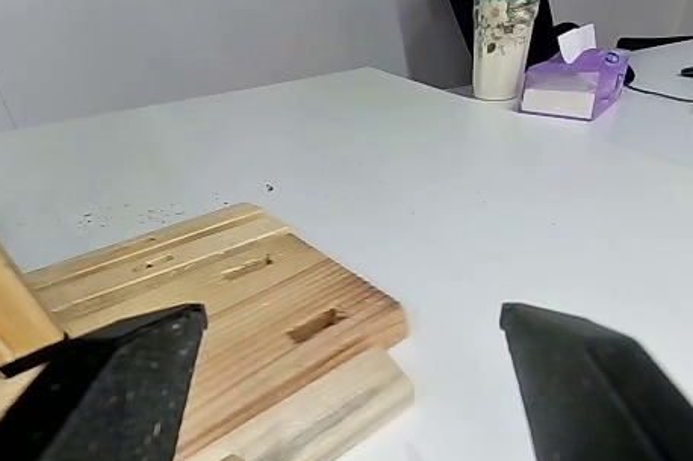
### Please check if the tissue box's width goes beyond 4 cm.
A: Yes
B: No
A

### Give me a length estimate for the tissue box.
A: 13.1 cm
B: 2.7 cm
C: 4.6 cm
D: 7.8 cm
A

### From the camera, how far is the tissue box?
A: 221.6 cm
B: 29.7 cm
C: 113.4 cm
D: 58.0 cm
D

